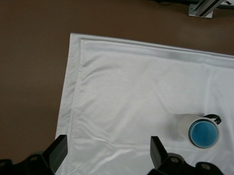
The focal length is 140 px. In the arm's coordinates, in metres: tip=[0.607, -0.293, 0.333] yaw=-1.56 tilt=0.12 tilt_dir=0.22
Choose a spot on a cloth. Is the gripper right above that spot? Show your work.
Cloth: pixel (139, 91)
Where the gripper would land: (118, 109)
Error right in the picture ≈ 0.075 m
Error up in the picture ≈ 0.062 m
Picture right, in the arm's axes = (cos(yaw), sin(yaw)) = (cos(-1.56), sin(-1.56)) = (0.011, -1.000)
Picture up, in the arm's axes = (-sin(yaw), cos(yaw)) = (1.000, 0.011)
Move = error right × picture right + error up × picture up = 0.075 × (0.011, -1.000) + 0.062 × (1.000, 0.011) = (0.063, -0.074) m
Target = tip + move = (0.607, -0.293) + (0.063, -0.074) = (0.670, -0.367) m
Distance to move = √(0.063² + (-0.074)²) = 0.097 m
Lined up (within 0.02 m)? 0.097 ≥ 0.02, so no
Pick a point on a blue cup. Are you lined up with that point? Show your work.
Blue cup: pixel (203, 134)
Where the gripper would land: (118, 109)
Error right in the picture ≈ 0.253 m
Error up in the picture ≈ -0.068 m
Picture right, in the arm's axes = (cos(yaw), sin(yaw)) = (cos(-1.56), sin(-1.56)) = (0.011, -1.000)
Picture up, in the arm's axes = (-sin(yaw), cos(yaw)) = (1.000, 0.011)
Move = error right × picture right + error up × picture up = 0.253 × (0.011, -1.000) + (-0.068) × (1.000, 0.011) = (-0.065, -0.254) m
Target = tip + move = (0.607, -0.293) + (-0.065, -0.254) = (0.542, -0.547) m
Distance to move = √((-0.065)² + (-0.254)²) = 0.262 m
Lined up (within 0.02 m)? 0.262 ≥ 0.02, so no
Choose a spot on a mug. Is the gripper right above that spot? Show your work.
Mug: pixel (186, 125)
Where the gripper would land: (118, 109)
Error right in the picture ≈ 0.210 m
Error up in the picture ≈ -0.046 m
Picture right, in the arm's axes = (cos(yaw), sin(yaw)) = (cos(-1.56), sin(-1.56)) = (0.011, -1.000)
Picture up, in the arm's axes = (-sin(yaw), cos(yaw)) = (1.000, 0.011)
Move = error right × picture right + error up × picture up = 0.210 × (0.011, -1.000) + (-0.046) × (1.000, 0.011) = (-0.044, -0.211) m
Target = tip + move = (0.607, -0.293) + (-0.044, -0.211) = (0.563, -0.504) m
Distance to move = √((-0.044)² + (-0.211)²) = 0.216 m
Lined up (within 0.02 m)? 0.216 ≥ 0.02, so no
